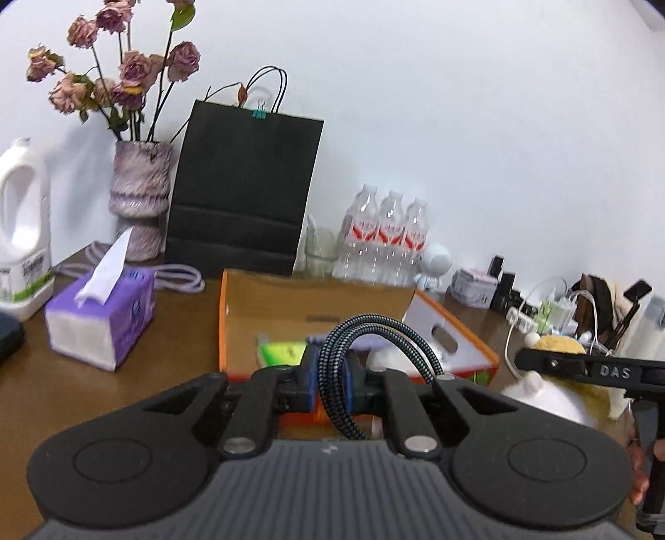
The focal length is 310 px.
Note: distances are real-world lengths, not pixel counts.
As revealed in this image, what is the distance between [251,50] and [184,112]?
0.652ft

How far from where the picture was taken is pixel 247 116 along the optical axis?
1.636 ft

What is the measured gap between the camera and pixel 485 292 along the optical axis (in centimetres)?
75.5

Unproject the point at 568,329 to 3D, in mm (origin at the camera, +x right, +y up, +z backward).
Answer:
(680, -146, -689)

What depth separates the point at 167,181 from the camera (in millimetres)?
536

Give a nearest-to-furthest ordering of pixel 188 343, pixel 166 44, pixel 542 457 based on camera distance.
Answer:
pixel 542 457 < pixel 188 343 < pixel 166 44

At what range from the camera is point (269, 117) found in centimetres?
50.8

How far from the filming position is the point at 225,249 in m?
0.558

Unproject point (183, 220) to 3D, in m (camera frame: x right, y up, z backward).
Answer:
(-0.271, 0.106, -0.521)

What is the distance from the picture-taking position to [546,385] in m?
0.154

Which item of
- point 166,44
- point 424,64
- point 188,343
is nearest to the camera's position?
point 188,343

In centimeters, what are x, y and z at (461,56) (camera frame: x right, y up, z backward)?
(33.1, 56.3, -59.0)

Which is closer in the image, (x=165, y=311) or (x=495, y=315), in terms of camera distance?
(x=165, y=311)

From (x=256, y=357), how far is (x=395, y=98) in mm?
613

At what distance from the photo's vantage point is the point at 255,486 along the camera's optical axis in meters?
0.046

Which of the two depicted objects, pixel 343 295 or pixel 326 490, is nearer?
pixel 326 490

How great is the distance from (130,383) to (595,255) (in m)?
1.428

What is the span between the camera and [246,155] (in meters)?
0.517

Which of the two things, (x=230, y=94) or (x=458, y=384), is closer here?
(x=458, y=384)

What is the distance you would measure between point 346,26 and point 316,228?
0.490 m

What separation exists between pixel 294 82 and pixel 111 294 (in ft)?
1.806

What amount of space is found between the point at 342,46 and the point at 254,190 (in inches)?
15.42

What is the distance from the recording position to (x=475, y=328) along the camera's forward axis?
0.628m
